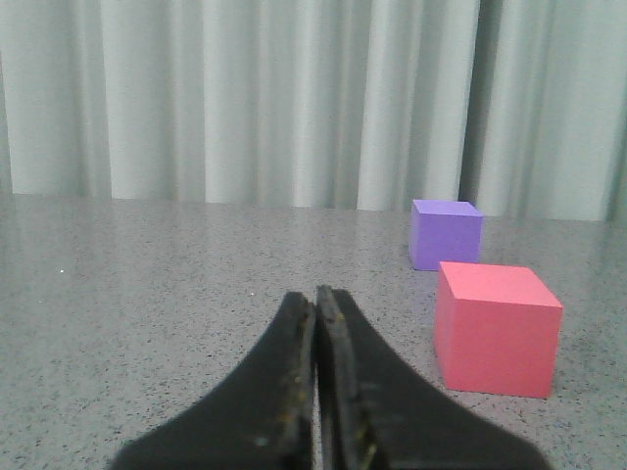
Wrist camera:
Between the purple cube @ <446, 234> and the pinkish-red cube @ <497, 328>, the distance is 0.20 m.
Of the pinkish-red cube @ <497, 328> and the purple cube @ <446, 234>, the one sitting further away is the purple cube.
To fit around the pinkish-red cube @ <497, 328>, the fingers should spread 0.08 m.
